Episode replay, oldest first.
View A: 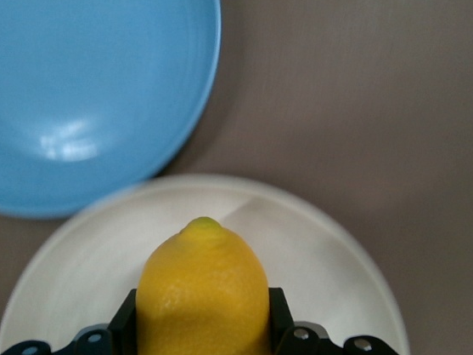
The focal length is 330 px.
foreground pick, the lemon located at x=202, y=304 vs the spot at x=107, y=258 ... The lemon located at x=202, y=304
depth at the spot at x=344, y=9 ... 19.5 centimeters
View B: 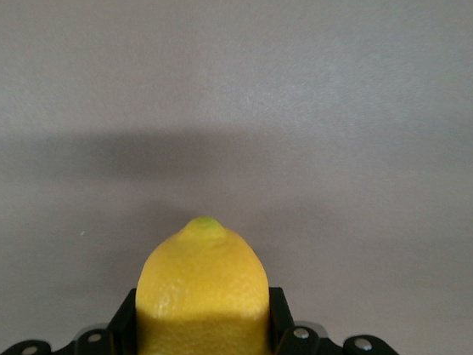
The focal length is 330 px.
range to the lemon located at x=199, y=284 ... 12.4 centimeters
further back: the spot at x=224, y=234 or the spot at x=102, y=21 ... The spot at x=102, y=21
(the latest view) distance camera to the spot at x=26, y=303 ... 22.1 centimeters
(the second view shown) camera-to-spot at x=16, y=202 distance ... 20.9 centimeters
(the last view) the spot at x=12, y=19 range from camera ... 19.1 centimeters
